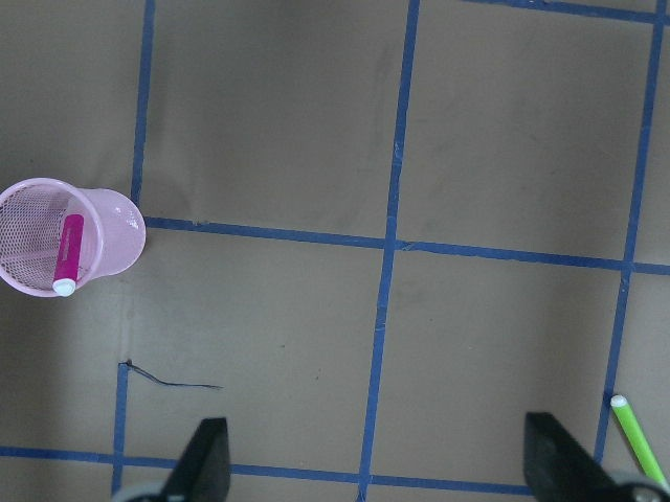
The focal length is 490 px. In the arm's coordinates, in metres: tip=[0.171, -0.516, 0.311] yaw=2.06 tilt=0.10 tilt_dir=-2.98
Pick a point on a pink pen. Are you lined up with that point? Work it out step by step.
Pink pen: pixel (66, 272)
Spot straight below the gripper: (340, 303)
Error right in the image ≈ -0.206 m
Error up in the image ≈ 0.044 m
Image right, in the arm's axes = (cos(yaw), sin(yaw)) = (cos(2.06), sin(2.06)) = (-0.470, 0.883)
Image up, in the arm's axes = (-sin(yaw), cos(yaw)) = (-0.883, -0.470)
Move = error right × image right + error up × image up = -0.206 × (-0.470, 0.883) + 0.044 × (-0.883, -0.470) = (0.058, -0.203) m
Goal = tip + move = (0.171, -0.516) + (0.058, -0.203) = (0.229, -0.719) m
Distance to move = √(0.058² + (-0.203)²) = 0.211 m
Lined up (within 0.02 m)? 0.211 ≥ 0.02, so no
